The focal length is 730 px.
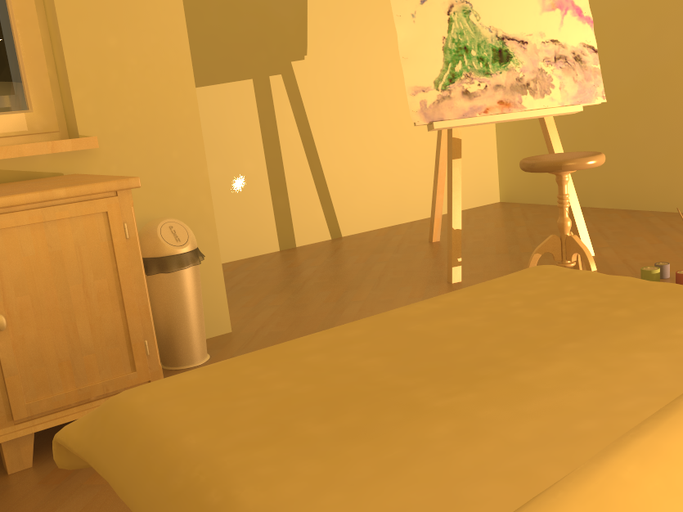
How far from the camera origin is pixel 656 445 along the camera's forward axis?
2.33 ft

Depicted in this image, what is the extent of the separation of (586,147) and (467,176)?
0.91 m

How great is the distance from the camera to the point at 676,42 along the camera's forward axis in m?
4.28

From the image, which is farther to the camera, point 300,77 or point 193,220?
point 300,77

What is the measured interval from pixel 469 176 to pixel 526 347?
14.6 feet

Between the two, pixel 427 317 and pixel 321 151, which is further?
pixel 321 151

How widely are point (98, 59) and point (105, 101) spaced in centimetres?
14

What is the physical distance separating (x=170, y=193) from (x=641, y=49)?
319 centimetres

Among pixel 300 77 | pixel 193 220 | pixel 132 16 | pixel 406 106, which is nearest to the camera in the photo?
pixel 132 16

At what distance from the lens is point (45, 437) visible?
2124 mm

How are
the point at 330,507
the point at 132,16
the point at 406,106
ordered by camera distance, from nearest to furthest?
the point at 330,507 < the point at 132,16 < the point at 406,106

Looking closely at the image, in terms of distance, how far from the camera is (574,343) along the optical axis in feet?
3.89

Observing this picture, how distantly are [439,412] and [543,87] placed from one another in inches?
111

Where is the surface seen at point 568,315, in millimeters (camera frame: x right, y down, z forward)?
(421, 110, 1340)

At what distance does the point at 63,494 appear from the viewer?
177 centimetres

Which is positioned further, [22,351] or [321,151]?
[321,151]

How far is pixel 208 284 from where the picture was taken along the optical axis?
2903 millimetres

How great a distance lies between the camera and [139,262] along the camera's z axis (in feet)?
6.69

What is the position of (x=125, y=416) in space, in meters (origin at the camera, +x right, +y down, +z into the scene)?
(-0.33, 0.25, 1.12)

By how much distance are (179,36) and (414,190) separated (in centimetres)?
276

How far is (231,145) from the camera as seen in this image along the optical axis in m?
4.41

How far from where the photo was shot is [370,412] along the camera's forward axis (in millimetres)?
1009

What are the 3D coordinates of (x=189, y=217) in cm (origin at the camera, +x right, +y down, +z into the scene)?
(-59, -15, 283)
